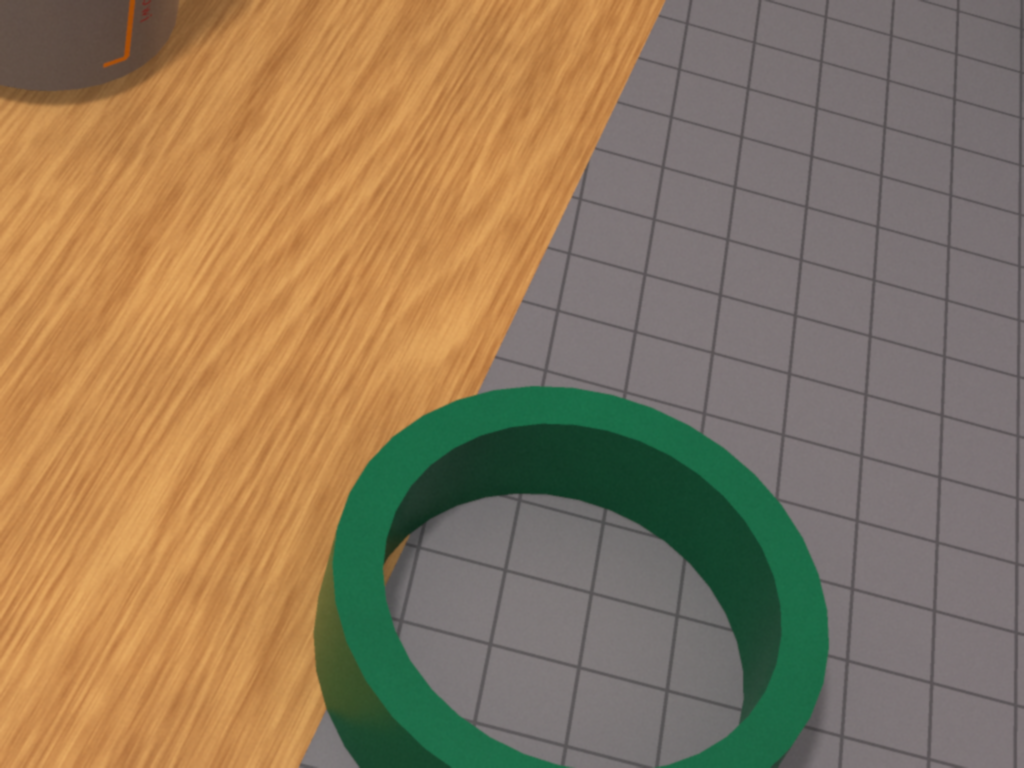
Point 373,675 or point 138,102: which one is farther away from the camera? -> point 138,102
please estimate depth for point 814,632
I need it in centimetres. -> 40.0
Tell me the distance between the camera and point 189,468. I need it in centimetres. -> 42.2
Give the depth of point 589,713 relative to the camera. I need it in centimetres. -> 40.7
Give the depth of point 46,492 relative to the camera. I need it in centimetres. -> 41.1
I'm wondering how far point 46,492 is from point 189,468. I need it in centimetres. -> 2.8
